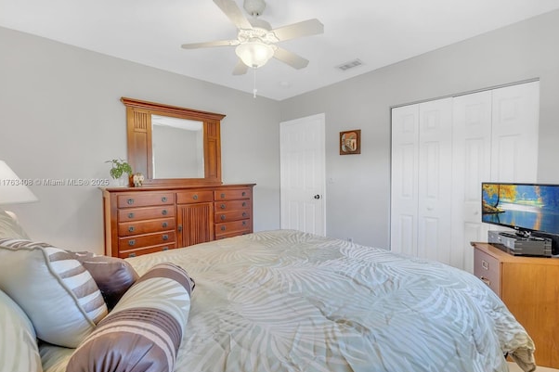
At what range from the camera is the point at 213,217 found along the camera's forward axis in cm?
321

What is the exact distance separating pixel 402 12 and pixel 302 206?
2.85 metres

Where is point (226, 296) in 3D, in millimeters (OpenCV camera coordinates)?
(-224, 466, 1102)

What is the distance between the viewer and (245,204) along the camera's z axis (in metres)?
3.51

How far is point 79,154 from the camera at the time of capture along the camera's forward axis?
8.95ft

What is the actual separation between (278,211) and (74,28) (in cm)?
341

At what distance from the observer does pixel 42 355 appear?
73 centimetres

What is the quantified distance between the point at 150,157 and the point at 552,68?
398 centimetres

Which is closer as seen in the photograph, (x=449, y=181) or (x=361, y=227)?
(x=449, y=181)

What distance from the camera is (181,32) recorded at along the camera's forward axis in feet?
7.81

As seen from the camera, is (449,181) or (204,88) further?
(204,88)

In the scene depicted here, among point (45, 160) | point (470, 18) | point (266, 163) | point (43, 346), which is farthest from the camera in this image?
point (266, 163)

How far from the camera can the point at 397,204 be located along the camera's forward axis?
3070 millimetres

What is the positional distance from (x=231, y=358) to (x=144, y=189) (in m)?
2.33

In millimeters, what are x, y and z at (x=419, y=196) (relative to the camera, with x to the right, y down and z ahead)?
(1590, 115, 2879)

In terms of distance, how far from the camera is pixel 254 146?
4213 mm

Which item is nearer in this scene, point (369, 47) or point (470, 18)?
point (470, 18)

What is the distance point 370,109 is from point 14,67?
146 inches

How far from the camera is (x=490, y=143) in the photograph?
2.36m

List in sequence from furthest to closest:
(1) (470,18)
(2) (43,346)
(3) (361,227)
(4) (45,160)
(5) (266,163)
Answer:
(5) (266,163)
(3) (361,227)
(4) (45,160)
(1) (470,18)
(2) (43,346)

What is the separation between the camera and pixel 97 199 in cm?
283

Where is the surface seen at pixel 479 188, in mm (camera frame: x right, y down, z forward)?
(1951, 26, 2450)

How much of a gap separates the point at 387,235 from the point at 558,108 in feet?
6.32
